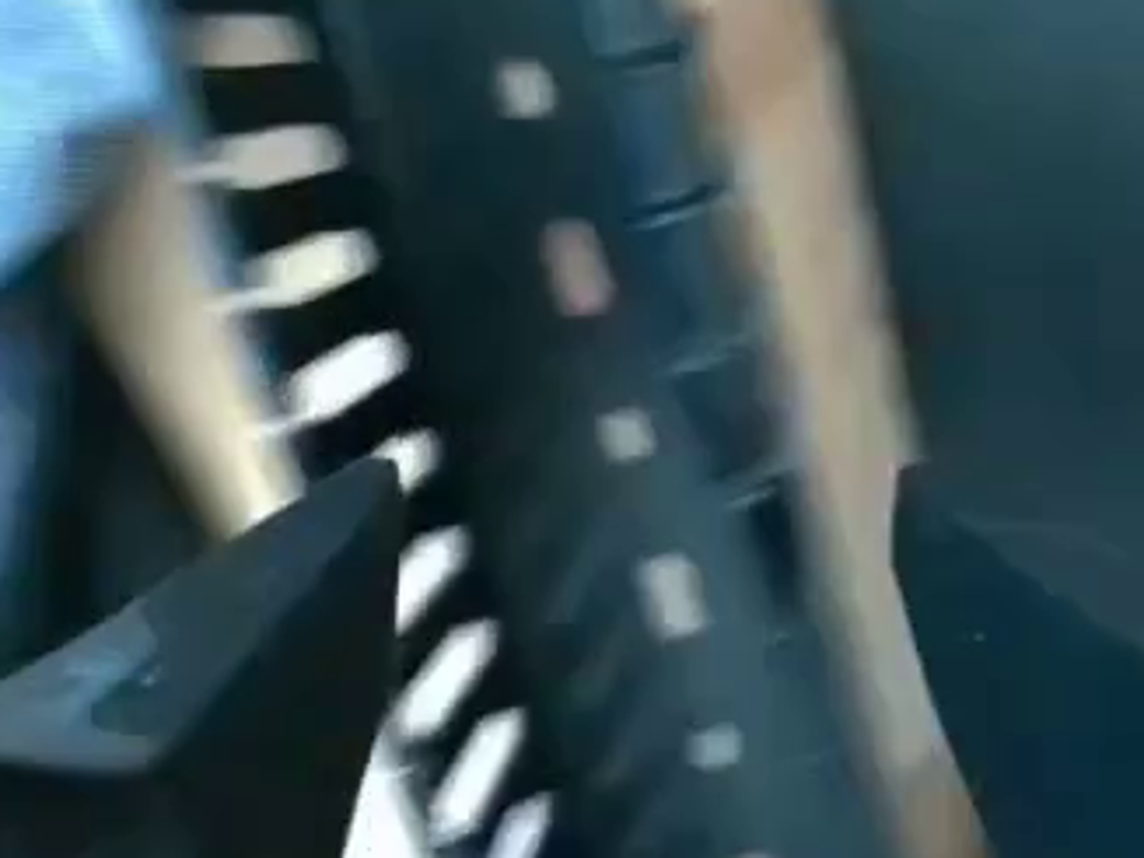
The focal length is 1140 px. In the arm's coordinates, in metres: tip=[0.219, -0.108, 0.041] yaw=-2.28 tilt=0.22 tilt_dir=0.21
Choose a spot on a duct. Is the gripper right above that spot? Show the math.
Duct: pixel (544, 302)
Going straight down, the gripper lands at: (684, 383)
Offset right in the image ≈ -0.016 m
Offset up in the image ≈ 0.014 m
Image right, in the arm's axes = (cos(yaw), sin(yaw)) = (cos(-2.28), sin(-2.28)) = (-0.651, -0.759)
Image up, in the arm's axes = (-sin(yaw), cos(yaw)) = (0.759, -0.651)
Move = offset right × image right + offset up × image up = -0.016 × (-0.651, -0.759) + 0.014 × (0.759, -0.651) = (0.021, 0.003) m
Goal = tip + move = (0.219, -0.108) + (0.021, 0.003) = (0.240, -0.105) m
Distance to move = √(0.021² + 0.003²) = 0.021 m
Lined up (within 0.02 m)? 0.021 ≥ 0.02, so no
